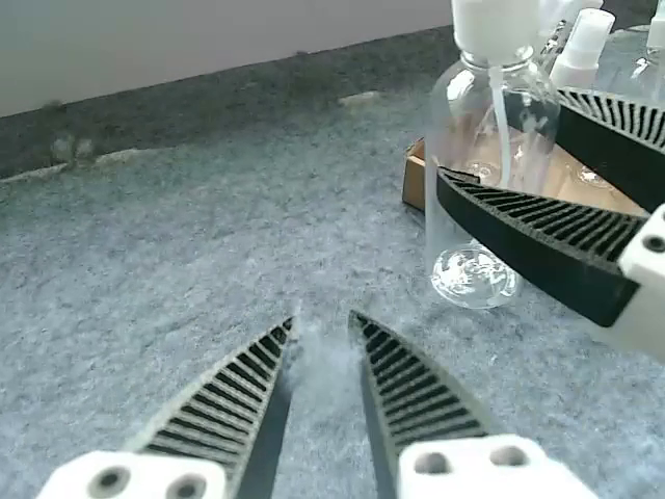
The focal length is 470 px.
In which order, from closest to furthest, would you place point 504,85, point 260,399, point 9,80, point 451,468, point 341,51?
point 451,468 → point 260,399 → point 504,85 → point 9,80 → point 341,51

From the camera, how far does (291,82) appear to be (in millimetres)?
452

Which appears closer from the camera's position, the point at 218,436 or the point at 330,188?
the point at 218,436

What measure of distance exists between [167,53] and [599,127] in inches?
16.11

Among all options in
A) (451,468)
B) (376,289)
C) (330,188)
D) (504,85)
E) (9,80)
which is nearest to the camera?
(451,468)

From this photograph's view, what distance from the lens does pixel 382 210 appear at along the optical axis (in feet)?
1.118

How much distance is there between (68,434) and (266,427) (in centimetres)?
19.7

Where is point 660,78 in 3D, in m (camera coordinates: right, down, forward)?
(0.214, -0.111, 0.305)

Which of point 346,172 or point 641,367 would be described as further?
point 346,172

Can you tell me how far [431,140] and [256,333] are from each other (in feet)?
0.539

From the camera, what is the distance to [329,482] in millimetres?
223

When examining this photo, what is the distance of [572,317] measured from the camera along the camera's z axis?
281mm

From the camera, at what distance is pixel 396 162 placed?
1.234 feet

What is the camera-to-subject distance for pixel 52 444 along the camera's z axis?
0.236 m

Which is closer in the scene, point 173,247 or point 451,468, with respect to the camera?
point 451,468

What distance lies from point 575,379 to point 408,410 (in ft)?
0.674

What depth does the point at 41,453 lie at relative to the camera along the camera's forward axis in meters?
0.233

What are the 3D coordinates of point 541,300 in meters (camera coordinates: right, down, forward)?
(0.128, 0.032, 0.289)

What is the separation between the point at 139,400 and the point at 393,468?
0.211 meters

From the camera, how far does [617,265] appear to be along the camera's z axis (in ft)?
0.365

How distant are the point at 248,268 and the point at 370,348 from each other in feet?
0.674

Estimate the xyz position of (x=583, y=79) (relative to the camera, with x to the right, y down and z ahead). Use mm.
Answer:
(137, -93, 257)

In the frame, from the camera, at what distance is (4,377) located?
259 millimetres
